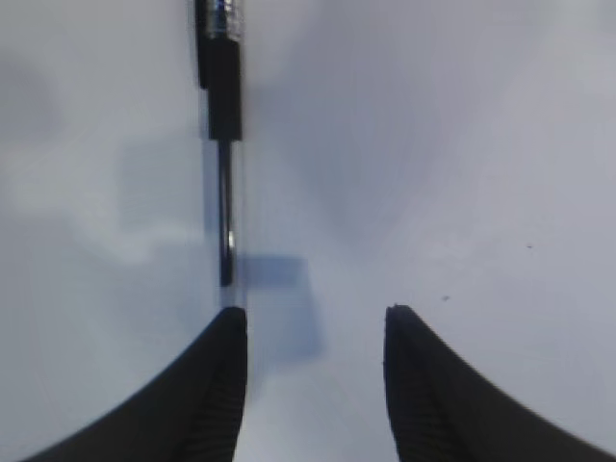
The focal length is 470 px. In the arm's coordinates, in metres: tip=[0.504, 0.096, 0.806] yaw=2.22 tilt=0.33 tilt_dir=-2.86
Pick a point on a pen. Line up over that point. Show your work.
Pen: pixel (218, 19)
Spot straight below the gripper: (301, 302)
Gap right in the image: about -0.026 m
Gap up in the image: about 0.090 m
Image right, in the arm's axes = (cos(yaw), sin(yaw)) = (cos(2.22), sin(2.22)) = (-0.605, 0.797)
Image up, in the arm's axes = (-sin(yaw), cos(yaw)) = (-0.797, -0.605)
Move = gap right * image right + gap up * image up = -0.026 * (-0.605, 0.797) + 0.090 * (-0.797, -0.605) = (-0.056, -0.075) m
New position = tip + move = (0.504, 0.096) + (-0.056, -0.075) = (0.448, 0.021) m
Length of the move = sqrt((-0.056)^2 + (-0.075)^2) = 0.094 m
Already lined up (within 0.02 m)? 0.094 >= 0.02, so no
